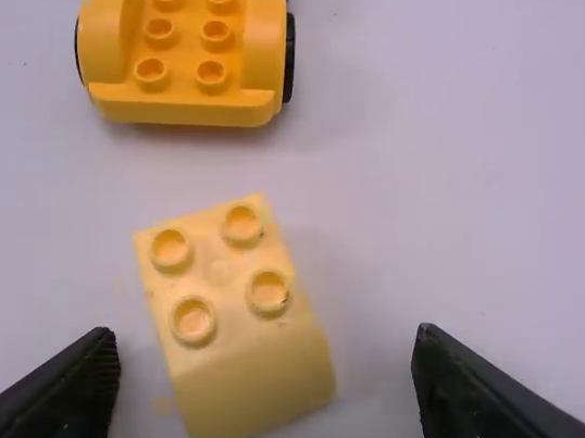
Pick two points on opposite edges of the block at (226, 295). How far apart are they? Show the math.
Real span: about 4.9 cm
Endpoints: (199, 212), (271, 429)
Span in pixels = sqrt((271 - 199)^2 + (429 - 212)^2) = 229 px
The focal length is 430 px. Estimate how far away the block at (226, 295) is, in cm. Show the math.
Depth = focal length * real span / span in pixels = 430 * 4.9 / 229 = 9.2 cm
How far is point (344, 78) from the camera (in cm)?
14.6
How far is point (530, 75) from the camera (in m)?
0.151
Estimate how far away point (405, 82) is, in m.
0.147
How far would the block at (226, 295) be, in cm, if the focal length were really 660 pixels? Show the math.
Depth = focal length * real span / span in pixels = 660 * 4.9 / 229 = 14.1 cm
